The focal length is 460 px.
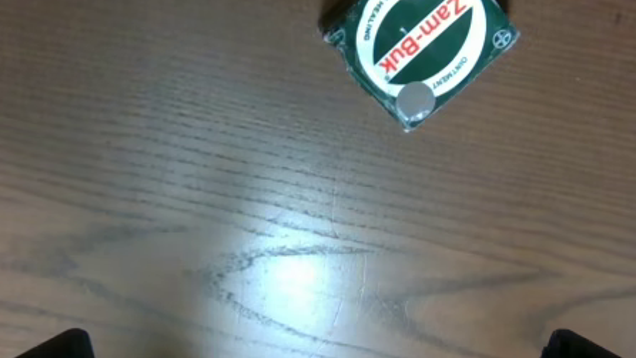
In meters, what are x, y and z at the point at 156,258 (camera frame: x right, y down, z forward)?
(-0.094, 0.047, 0.267)

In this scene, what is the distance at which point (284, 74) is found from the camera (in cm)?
22.9

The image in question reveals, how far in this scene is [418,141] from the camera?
9.65 inches

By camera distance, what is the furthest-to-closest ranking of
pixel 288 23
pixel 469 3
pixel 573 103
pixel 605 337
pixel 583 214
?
pixel 605 337 > pixel 583 214 > pixel 573 103 > pixel 288 23 > pixel 469 3

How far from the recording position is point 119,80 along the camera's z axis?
0.742ft

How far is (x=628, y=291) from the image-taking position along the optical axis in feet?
0.950

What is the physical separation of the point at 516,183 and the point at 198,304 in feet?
0.655

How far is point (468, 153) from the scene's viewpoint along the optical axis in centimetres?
24.9

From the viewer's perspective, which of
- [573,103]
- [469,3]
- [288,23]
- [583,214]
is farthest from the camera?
[583,214]

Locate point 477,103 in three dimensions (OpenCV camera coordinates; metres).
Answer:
(0.081, -0.038, 0.238)

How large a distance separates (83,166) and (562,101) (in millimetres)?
252

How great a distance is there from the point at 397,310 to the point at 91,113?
0.208m

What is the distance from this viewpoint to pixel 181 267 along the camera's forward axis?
0.887 ft

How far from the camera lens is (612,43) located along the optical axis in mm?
229

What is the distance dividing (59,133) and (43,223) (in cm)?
5.6

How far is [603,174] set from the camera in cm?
25.7

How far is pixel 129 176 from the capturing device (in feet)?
0.808

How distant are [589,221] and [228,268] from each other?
0.213 m

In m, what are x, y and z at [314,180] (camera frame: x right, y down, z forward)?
(-0.002, 0.001, 0.252)

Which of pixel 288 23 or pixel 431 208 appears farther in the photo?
pixel 431 208

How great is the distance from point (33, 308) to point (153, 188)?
4.59 inches

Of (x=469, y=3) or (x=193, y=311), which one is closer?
(x=469, y=3)

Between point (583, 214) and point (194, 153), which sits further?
point (583, 214)
